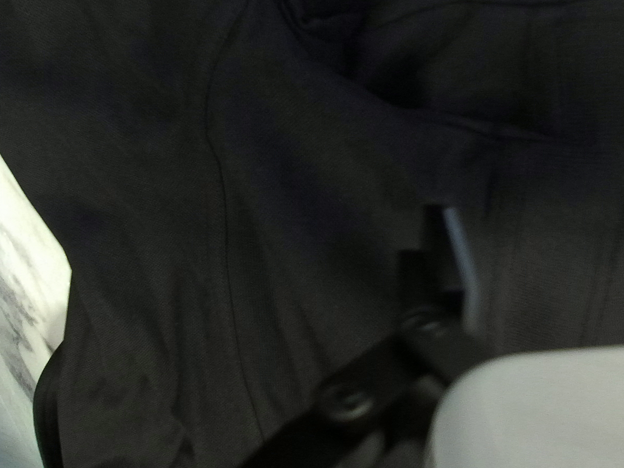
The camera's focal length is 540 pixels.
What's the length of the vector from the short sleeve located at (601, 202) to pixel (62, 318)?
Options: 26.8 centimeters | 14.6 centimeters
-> 26.8 centimeters
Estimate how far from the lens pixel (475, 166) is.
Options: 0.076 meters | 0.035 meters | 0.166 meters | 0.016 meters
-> 0.166 meters
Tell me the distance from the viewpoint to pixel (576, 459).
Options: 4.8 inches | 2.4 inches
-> 2.4 inches
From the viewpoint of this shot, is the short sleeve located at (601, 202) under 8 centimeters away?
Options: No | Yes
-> No
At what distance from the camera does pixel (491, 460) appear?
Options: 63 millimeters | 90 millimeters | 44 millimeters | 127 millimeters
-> 63 millimeters
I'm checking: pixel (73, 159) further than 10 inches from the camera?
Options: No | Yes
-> No
